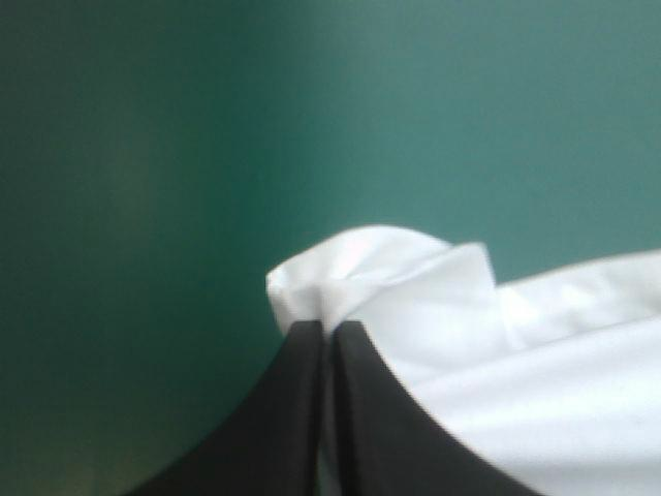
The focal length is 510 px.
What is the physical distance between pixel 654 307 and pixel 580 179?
2.75 inches

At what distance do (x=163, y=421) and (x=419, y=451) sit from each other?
0.19 m

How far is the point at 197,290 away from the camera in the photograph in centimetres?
24.8

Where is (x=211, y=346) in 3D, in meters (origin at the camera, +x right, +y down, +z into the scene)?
(-0.054, 0.058, 0.239)

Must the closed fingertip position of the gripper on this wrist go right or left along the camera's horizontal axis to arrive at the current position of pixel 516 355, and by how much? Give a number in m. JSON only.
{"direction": "right", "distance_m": 0.083}

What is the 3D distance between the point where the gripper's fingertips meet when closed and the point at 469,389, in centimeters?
12.3

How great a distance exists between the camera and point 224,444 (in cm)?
7.0

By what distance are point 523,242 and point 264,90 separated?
15.8 centimetres

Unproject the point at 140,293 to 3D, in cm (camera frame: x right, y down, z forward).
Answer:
(-8.9, 3.4, 24.7)

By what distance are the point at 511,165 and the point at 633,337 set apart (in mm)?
97

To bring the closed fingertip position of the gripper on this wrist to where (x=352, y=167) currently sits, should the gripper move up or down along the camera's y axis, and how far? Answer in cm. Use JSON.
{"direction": "up", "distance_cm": 6.0}

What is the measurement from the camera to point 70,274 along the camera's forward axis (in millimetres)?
251

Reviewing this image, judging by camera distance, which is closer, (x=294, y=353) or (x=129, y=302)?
(x=294, y=353)

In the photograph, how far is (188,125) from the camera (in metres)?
0.28

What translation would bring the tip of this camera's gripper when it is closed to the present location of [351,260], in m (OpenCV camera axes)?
(0.011, -0.013, 0.125)

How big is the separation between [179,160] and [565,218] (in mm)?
200

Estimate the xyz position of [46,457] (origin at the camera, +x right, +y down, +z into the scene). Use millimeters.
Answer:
(-122, 102, 225)

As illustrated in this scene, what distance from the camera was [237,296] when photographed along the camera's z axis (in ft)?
0.81

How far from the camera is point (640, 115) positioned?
27.5 cm

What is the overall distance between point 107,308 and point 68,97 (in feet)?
0.40

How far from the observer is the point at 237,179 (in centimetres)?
26.6

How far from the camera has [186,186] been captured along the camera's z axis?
26.6cm

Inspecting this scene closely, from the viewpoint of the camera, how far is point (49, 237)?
0.846ft

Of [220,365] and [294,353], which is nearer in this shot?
[294,353]

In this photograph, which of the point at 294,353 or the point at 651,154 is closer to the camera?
the point at 294,353
